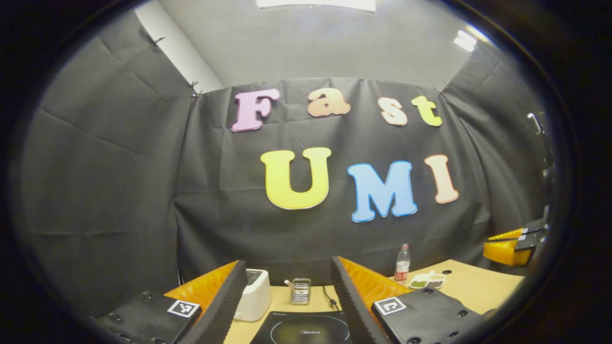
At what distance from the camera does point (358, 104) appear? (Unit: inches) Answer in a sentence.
The distance between the lens and point (358, 104) is 41.5 inches.
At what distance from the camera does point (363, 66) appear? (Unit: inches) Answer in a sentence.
The distance between the lens and point (363, 66) is 80.8 inches.
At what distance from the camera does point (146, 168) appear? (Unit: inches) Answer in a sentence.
The distance between the lens and point (146, 168) is 24.8 inches.
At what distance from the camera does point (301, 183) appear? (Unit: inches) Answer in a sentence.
The distance between the lens and point (301, 183) is 35.3 inches.
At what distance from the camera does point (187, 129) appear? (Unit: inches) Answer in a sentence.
The distance between the lens and point (187, 129) is 39.1 inches.
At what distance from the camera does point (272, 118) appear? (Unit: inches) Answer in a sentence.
The distance between the lens and point (272, 118) is 40.2 inches.
